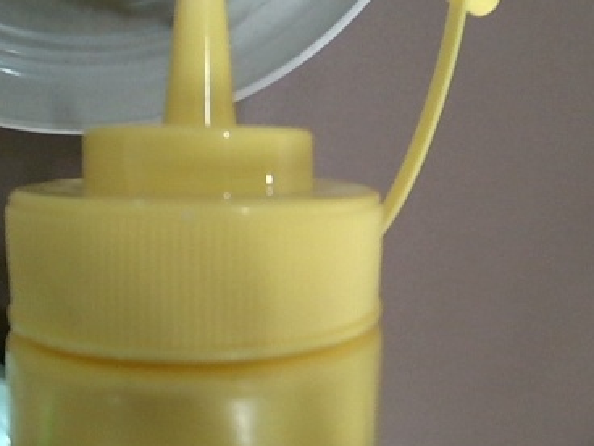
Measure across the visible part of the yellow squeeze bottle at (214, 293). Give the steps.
Physical size ≈ 5.6 cm
Endpoints: (9, 260), (378, 320)
Size in the image = √((378 - 9)² + (320 - 260)²) = 374 px
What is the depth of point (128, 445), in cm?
7.9
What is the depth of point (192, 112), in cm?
9.7
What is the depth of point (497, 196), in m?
0.280
